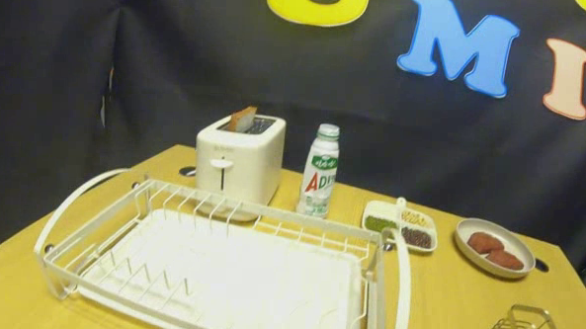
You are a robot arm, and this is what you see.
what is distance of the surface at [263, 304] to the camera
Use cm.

About 36 cm from the camera.

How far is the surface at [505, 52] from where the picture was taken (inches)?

Depth: 27 in.

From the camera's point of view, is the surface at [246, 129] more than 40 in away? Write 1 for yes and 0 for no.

0

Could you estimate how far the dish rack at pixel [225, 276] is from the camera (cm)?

Estimated at 40 cm.

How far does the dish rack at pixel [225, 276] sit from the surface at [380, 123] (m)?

Around 0.62 m, point to point.

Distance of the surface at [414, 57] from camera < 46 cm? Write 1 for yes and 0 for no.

0

